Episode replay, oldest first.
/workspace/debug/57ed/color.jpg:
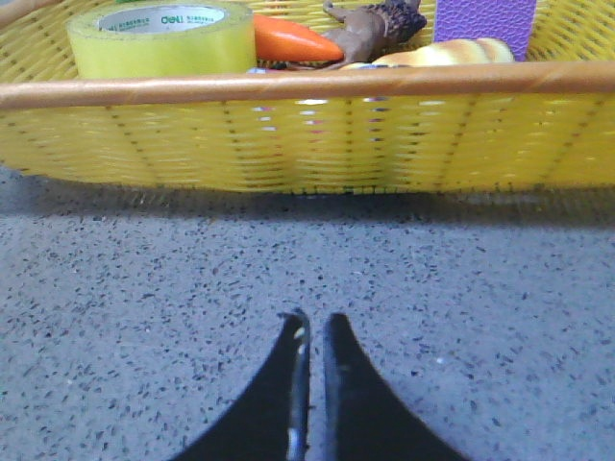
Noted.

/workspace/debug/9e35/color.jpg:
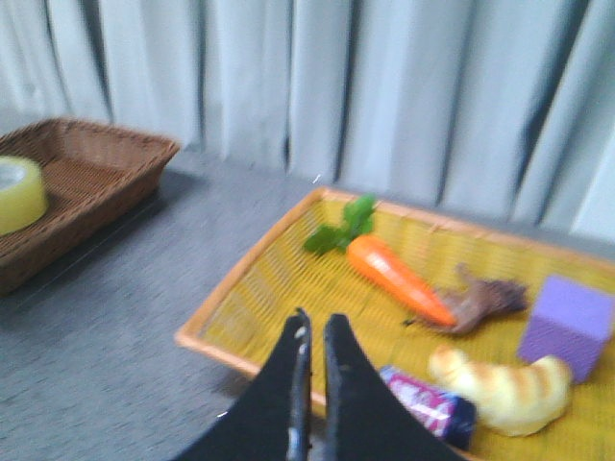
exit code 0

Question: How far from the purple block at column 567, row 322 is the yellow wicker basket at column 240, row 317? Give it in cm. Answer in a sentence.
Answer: It's about 29 centimeters.

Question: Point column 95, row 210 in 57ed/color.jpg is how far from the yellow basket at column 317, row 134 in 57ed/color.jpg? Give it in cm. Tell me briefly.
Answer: approx 12 centimeters

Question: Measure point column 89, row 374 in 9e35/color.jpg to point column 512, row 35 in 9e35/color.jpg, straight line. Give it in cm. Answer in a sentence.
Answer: The distance is about 59 centimeters.

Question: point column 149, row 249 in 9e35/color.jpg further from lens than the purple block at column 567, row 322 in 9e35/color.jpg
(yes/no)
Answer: yes

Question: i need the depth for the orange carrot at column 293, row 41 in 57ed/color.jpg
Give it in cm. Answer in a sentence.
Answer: The orange carrot at column 293, row 41 in 57ed/color.jpg sits about 33 centimeters away.

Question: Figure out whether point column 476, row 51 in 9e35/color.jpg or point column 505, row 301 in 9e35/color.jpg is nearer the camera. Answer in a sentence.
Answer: Point column 505, row 301 in 9e35/color.jpg is the nearer one.

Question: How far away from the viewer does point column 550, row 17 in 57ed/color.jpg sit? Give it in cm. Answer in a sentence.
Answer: I'd estimate 36 centimeters.

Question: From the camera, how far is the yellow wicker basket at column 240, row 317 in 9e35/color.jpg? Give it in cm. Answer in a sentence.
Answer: It's 43 centimeters away.

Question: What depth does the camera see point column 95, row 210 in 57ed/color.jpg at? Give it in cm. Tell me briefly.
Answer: Depth: 23 centimeters.

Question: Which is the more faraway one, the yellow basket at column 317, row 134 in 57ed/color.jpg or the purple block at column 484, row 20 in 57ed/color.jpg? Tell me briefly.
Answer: Looks like the purple block.

